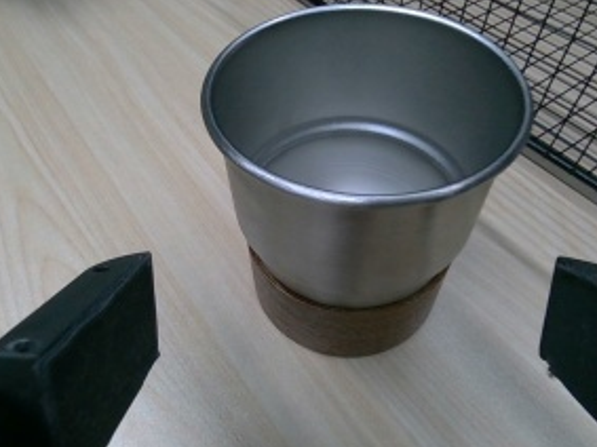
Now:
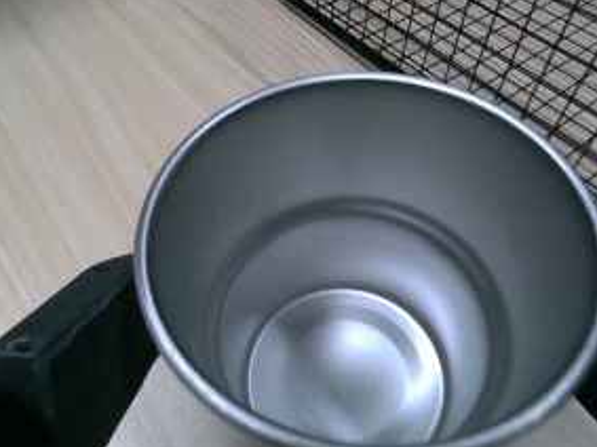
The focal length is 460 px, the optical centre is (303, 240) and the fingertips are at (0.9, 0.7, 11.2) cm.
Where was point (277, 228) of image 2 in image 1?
[294, 141]
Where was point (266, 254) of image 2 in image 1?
[284, 157]
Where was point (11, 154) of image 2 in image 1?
[58, 111]
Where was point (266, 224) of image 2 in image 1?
[284, 134]
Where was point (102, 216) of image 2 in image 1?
[139, 157]
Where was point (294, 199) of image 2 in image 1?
[307, 115]
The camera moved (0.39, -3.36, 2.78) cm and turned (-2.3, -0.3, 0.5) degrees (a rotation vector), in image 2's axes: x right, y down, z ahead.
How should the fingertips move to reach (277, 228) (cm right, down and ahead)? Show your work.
In image 1: (294, 141)
Lens distortion: small
Without the rotation = (294, 141) rotated by (2.3, 0.3, -0.5) degrees = (295, 122)
Disparity in y = 122 - 228 = -106 px
Pixels from centre = 122 - 240 = -118 px
Depth = (focal length × move down - pixels from centre × move ahead) / disparity = (460 × (-3.36) - (-118) × 2.78) / (-106) = (-1545.6 - (-328.04)) / (-106) = -1217.56 / (-106) = 11.5 cm
Right of the camera = (x - centre x) × depth / focal length = (277 - 303) × 11.5 / 460 = -0.7 cm
Down from the camera = (y - centre y) × depth / focal length = (228 - 240) × 11.5 / 460 = -0.3 cm
Offset = (right, down, depth) - fingertips = (-0.7, -0.3, 11.5) - (0.9, 0.7, 11.2) = (-1.6, -1.0, 0.3) cm
Between the fingers? maybe
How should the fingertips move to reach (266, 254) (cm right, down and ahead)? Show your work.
In image 1: (284, 157)
Lens distortion: small
Without the rotation = (284, 157) rotated by (2.3, 0.3, -0.5) degrees = (285, 138)
Disparity in y = 138 - 254 = -116 px
Pixels from centre = 138 - 240 = -102 px
Depth = (focal length × move down - pixels from centre × move ahead) / disparity = (460 × (-3.36) - (-102) × 2.78) / (-116) = (-1545.6 - (-283.56)) / (-116) = -1262.04 / (-116) = 10.9 cm
Right of the camera = (x - centre x) × depth / focal length = (266 - 303) × 10.9 / 460 = -0.9 cm
Down from the camera = (y - centre y) × depth / focal length = (254 - 240) × 10.9 / 460 = 0.3 cm
Offset = (right, down, depth) - fingertips = (-0.9, 0.3, 10.9) - (0.9, 0.7, 11.2) = (-1.8, -0.4, -0.3) cm
Between the fingers? yes
